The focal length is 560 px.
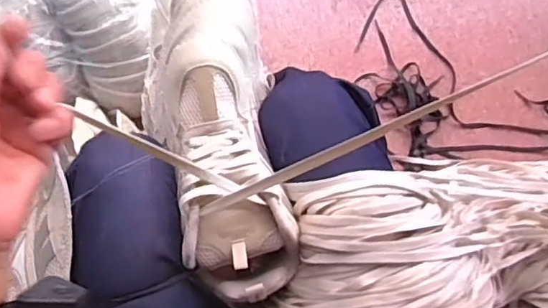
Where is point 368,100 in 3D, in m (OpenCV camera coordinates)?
(0.086, -0.051, 0.529)

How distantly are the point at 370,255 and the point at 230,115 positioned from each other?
0.160 m

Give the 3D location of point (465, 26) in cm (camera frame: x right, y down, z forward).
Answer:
(33.5, -22.7, 101.7)

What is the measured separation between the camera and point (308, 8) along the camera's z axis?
0.992 m

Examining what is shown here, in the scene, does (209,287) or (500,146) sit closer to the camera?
(209,287)

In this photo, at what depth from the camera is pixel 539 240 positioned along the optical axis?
63.5 cm

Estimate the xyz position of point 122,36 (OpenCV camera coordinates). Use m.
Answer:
(-0.225, -0.173, 0.800)

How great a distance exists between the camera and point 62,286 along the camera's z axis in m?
0.286

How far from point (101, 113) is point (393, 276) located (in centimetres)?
56.7

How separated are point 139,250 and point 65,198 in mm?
79

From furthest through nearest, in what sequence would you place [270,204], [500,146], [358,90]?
1. [500,146]
2. [358,90]
3. [270,204]

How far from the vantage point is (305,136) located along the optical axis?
1.594ft

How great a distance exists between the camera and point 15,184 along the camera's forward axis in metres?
0.277

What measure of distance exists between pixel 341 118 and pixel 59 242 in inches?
10.35

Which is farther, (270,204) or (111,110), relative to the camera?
(111,110)

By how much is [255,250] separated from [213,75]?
148 mm

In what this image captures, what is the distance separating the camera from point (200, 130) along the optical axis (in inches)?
17.85

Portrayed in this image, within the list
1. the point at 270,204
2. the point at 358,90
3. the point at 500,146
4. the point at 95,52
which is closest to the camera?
the point at 270,204

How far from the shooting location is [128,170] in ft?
1.456

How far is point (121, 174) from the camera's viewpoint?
1.453 ft

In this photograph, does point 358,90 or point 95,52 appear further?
point 95,52

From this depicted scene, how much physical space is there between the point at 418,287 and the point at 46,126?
31.0cm

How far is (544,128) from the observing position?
0.994 m
